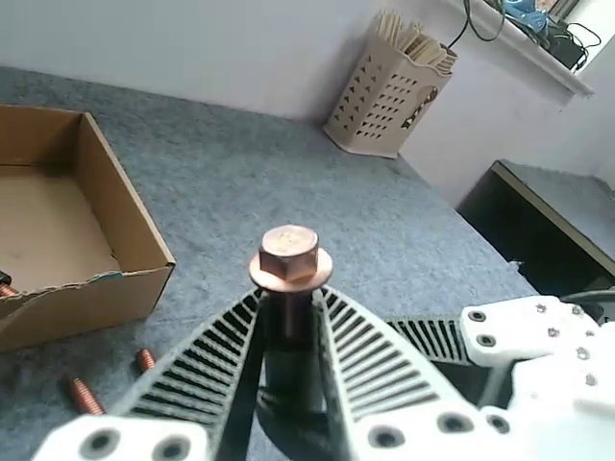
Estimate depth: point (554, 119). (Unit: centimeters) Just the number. 119.9
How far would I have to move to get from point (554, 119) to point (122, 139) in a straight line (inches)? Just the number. 46.6
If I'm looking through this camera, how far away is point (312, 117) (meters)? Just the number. 0.690
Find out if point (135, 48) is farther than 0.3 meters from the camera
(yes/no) Yes
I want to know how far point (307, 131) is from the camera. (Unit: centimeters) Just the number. 65.9
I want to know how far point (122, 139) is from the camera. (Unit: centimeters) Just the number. 41.2
